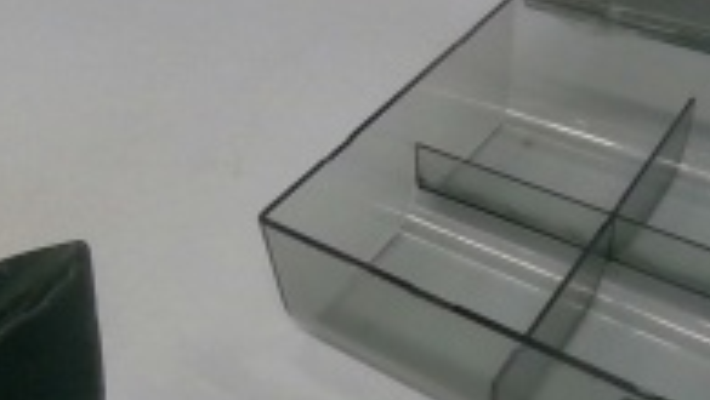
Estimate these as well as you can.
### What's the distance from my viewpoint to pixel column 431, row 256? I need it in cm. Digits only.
22.6

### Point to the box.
column 580, row 267

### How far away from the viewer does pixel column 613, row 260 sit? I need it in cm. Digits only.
20.4

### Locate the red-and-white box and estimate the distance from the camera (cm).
can't see any red-and-white box

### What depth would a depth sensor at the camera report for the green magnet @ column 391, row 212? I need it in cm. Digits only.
not visible

